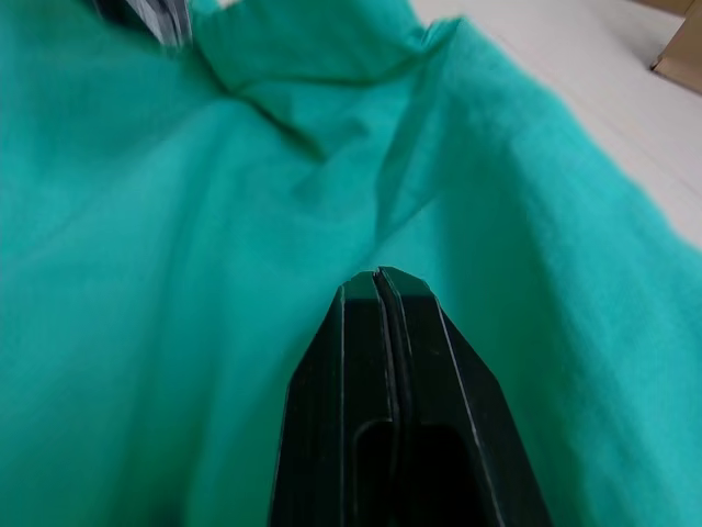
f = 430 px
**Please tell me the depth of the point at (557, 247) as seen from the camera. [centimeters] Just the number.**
8.9

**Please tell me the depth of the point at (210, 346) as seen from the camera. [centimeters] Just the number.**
9.2

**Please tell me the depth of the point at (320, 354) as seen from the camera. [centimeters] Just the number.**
6.6

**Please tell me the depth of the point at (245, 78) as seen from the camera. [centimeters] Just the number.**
16.1

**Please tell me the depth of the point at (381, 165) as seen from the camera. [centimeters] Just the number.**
14.8

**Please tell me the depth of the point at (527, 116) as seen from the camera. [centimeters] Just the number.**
11.6

